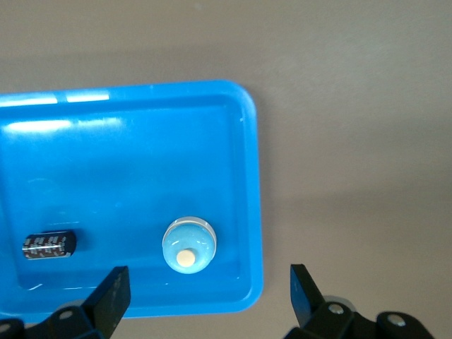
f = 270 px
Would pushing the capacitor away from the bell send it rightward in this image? no
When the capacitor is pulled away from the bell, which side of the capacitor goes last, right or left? right
